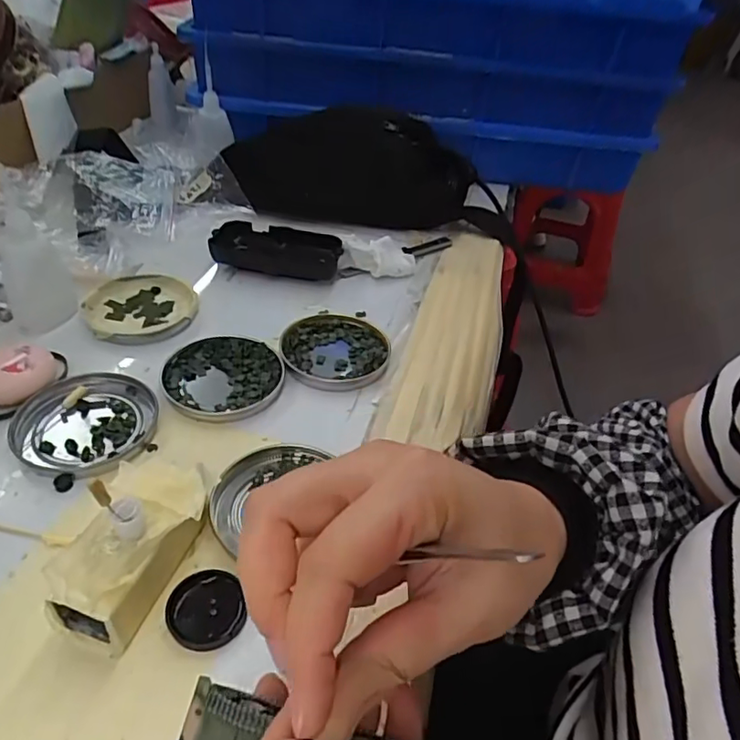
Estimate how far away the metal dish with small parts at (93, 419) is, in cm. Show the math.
Edges: (9, 447), (158, 405)
Actual span ≈ 9.4 cm
Apparent span = √((158 − 9)² + (447 − 405)²) = 155 px
Focal length ≈ 570 px
Depth = focal length × actual span / apparent span = 570 × 9.4 / 155 = 34.6 cm
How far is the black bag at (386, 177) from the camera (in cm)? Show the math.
Edges: (222, 151), (482, 185)
Actual span ≈ 26.3 cm
Apparent span = √((482 − 222)² + (185 − 151)²) = 262 px
Depth = focal length × actual span / apparent span = 570 × 26.3 / 262 = 57.2 cm
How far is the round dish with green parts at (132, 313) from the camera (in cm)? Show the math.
Edges: (81, 311), (199, 304)
Actual span ≈ 9.0 cm
Apparent span = √((199 − 81)² + (311 − 304)²) = 118 px
Depth = focal length × actual span / apparent span = 570 × 9.0 / 118 = 43.5 cm
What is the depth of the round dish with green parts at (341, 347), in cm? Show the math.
Edges: (279, 350), (390, 350)
Actual span ≈ 8.2 cm
Apparent span = 390 − 279 = 111 px
Depth = focal length × actual span / apparent span = 570 × 8.2 / 111 = 42.1 cm
